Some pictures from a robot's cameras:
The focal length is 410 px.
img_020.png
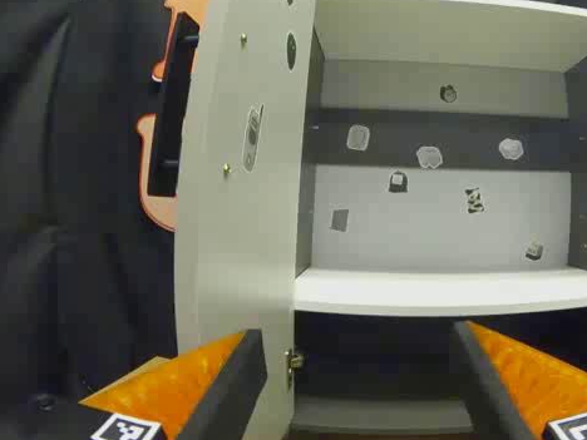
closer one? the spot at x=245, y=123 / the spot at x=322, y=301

the spot at x=245, y=123

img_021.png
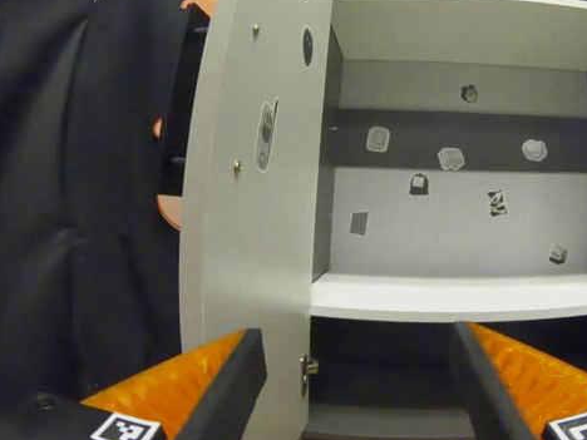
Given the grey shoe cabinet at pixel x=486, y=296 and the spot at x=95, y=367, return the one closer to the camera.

the grey shoe cabinet at pixel x=486, y=296

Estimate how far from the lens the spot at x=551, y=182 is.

roughly 0.654m

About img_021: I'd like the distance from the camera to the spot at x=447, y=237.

roughly 0.713m

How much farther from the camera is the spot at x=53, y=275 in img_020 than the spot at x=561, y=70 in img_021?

0.311m

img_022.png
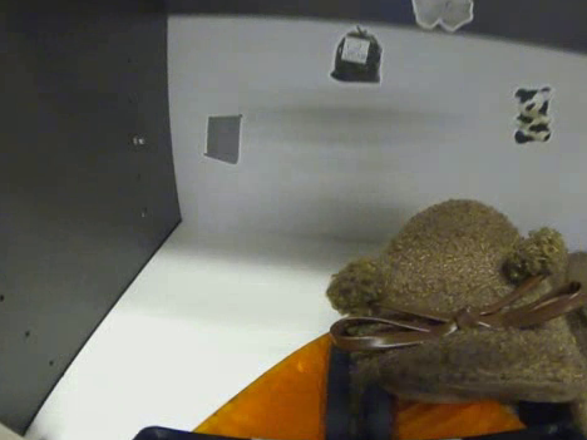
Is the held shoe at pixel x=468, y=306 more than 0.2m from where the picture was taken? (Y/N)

N

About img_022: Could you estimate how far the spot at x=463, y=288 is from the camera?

roughly 0.115m

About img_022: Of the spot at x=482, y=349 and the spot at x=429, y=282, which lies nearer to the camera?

the spot at x=482, y=349

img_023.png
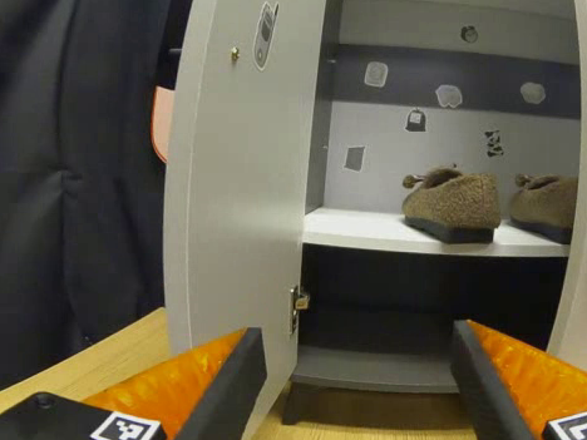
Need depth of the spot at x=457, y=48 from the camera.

roughly 0.610m

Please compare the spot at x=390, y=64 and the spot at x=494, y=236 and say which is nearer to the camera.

the spot at x=494, y=236

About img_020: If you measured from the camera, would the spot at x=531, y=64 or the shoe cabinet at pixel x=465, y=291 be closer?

the shoe cabinet at pixel x=465, y=291

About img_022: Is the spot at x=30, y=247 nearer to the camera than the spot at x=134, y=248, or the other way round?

the spot at x=30, y=247

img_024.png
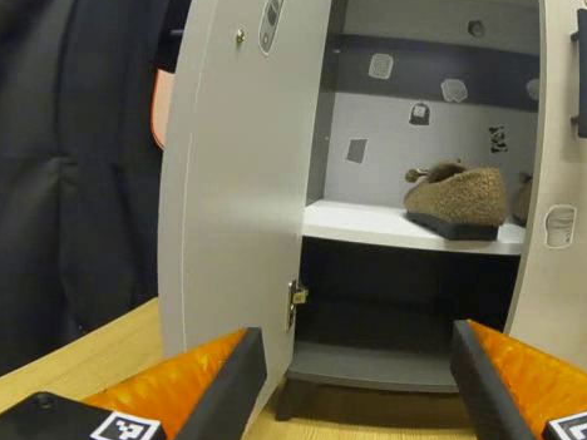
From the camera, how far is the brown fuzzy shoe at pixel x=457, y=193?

roughly 0.399m

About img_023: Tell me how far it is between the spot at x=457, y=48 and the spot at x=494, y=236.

roughly 0.408m

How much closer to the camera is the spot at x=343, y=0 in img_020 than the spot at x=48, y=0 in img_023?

0.232m

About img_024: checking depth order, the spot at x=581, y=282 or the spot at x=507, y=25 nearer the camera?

the spot at x=581, y=282

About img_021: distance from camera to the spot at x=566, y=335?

roughly 0.642m

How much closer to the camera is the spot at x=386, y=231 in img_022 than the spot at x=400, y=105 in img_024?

0.298m

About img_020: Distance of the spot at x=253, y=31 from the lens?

roughly 0.276m

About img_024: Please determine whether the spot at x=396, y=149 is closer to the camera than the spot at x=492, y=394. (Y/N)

N

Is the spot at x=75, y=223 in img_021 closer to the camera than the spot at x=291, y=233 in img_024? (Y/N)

N

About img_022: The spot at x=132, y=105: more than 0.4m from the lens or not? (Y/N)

N

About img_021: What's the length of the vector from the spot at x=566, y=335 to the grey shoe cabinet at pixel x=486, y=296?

roughly 0.332m

